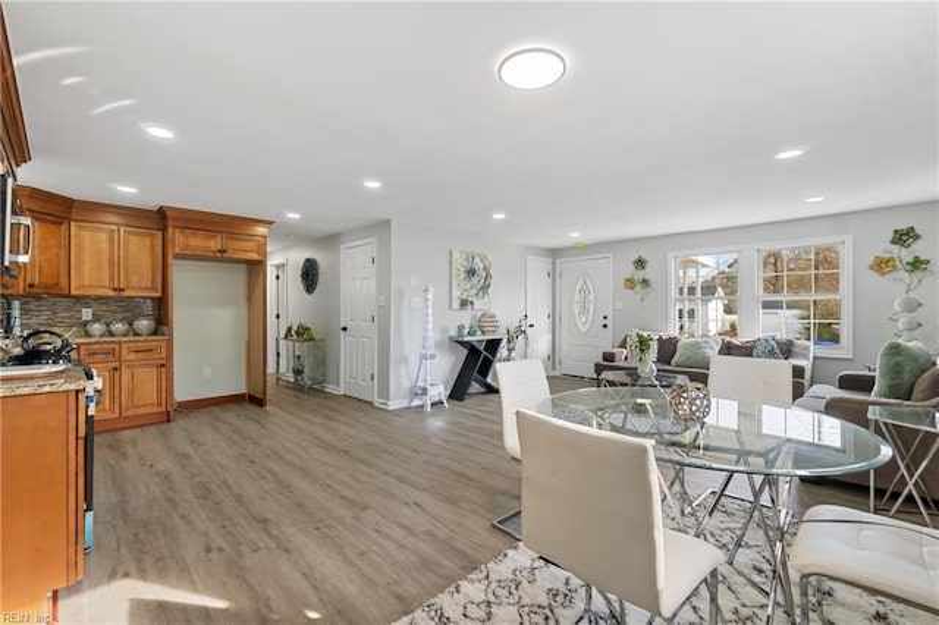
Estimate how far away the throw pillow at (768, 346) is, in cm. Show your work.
Edge pixels: (752, 355), (783, 355)
Real size ≈ 35.3 cm
Apparent size = 783 − 752 = 31 px
Focal length ≈ 430 px
Depth = focal length × real size ÷ apparent size = 430 × 35.3 ÷ 31 = 489.6 cm
